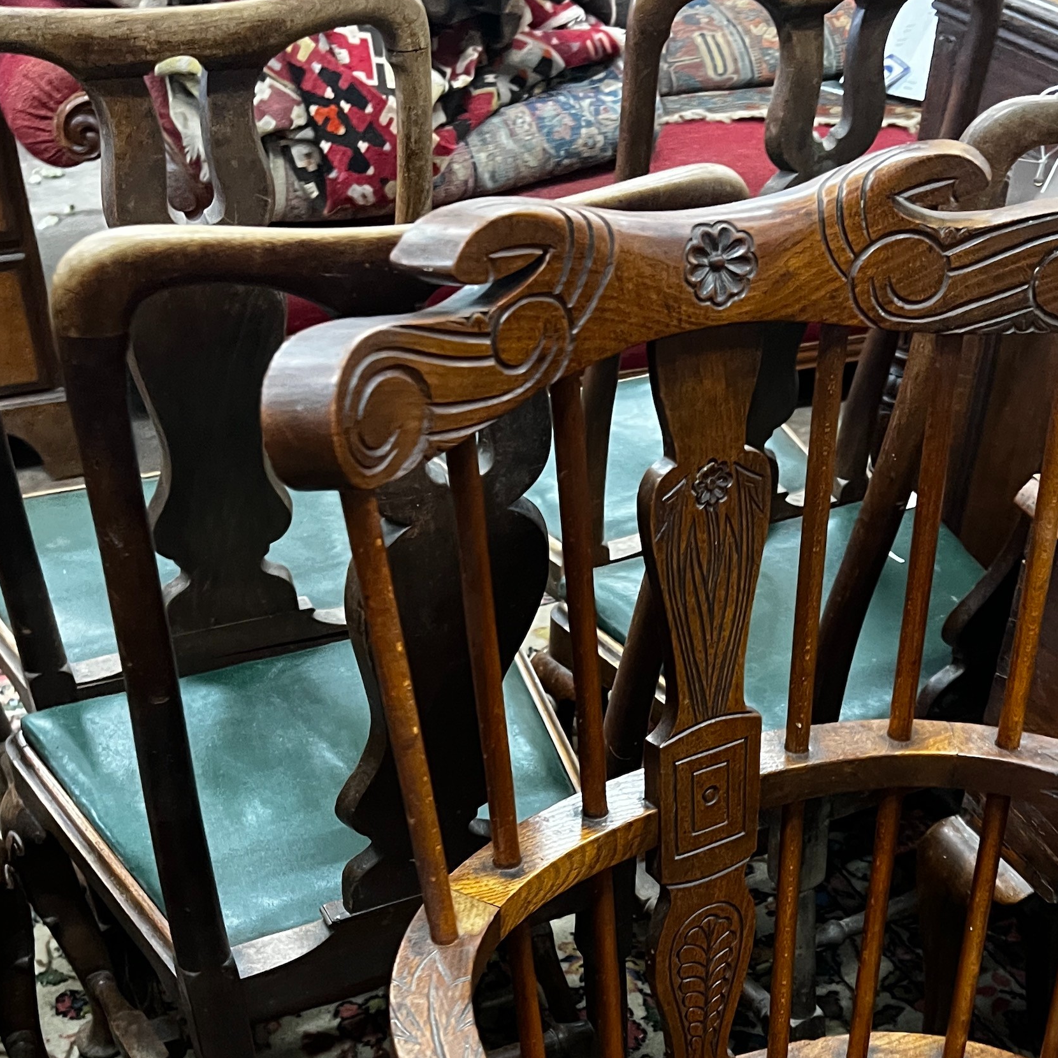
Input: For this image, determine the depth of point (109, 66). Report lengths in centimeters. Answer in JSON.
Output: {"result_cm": 136.8}
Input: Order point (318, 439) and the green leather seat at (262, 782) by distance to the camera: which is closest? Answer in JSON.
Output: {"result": "point (318, 439)"}
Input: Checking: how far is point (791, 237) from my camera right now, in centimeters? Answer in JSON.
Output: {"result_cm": 110.6}
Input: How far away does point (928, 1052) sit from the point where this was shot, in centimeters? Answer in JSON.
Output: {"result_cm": 141.1}
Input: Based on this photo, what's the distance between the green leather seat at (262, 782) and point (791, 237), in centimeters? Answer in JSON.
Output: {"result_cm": 61.7}
